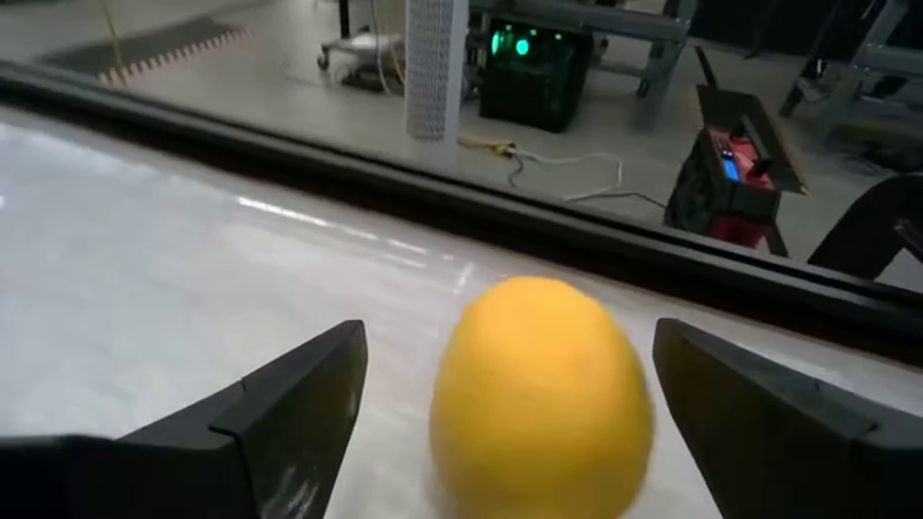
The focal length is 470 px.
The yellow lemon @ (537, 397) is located 1.6 centimeters from the end effector's fingertips.
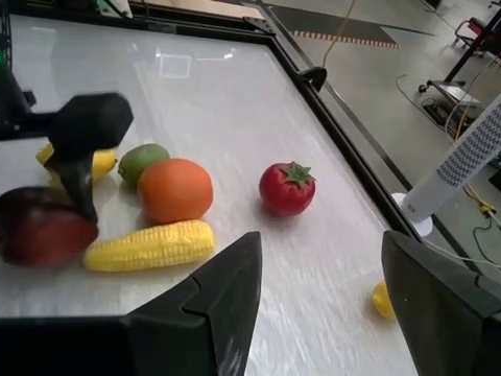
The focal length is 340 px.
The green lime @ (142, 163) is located 32.0 centimeters from the end effector's fingertips.
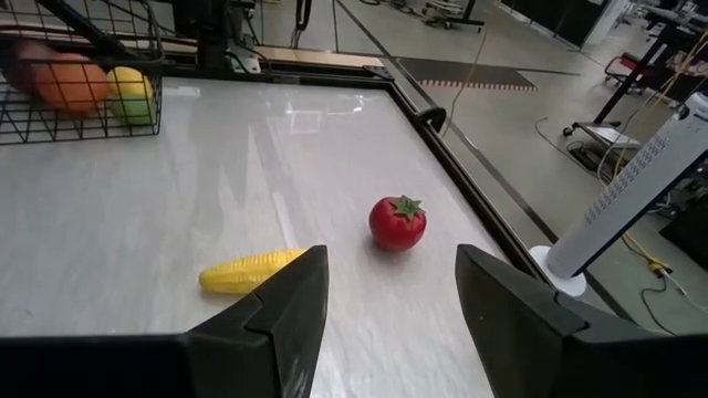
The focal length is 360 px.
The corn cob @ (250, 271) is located 27.7 centimeters from the end effector's fingertips.
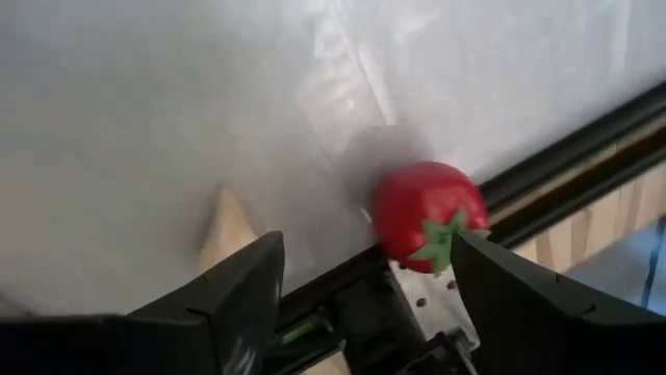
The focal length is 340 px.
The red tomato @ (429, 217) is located 9.9 centimeters from the end effector's fingertips.
